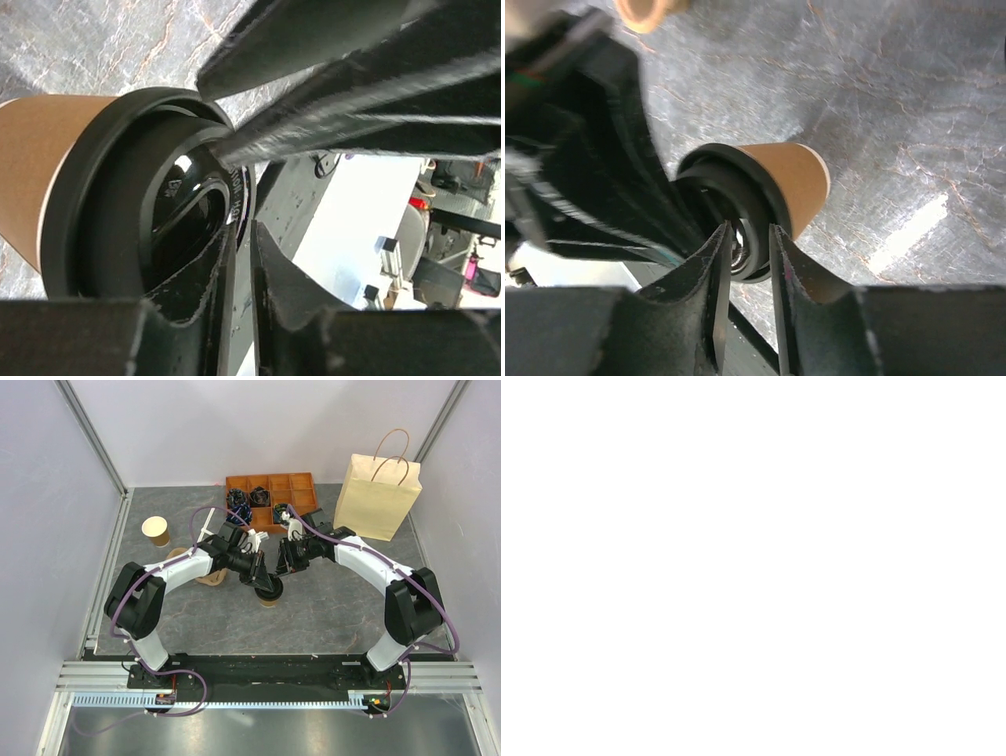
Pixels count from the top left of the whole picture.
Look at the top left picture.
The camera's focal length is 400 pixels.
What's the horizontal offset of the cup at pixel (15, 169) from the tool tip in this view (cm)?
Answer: Best guess: 7.1cm left.
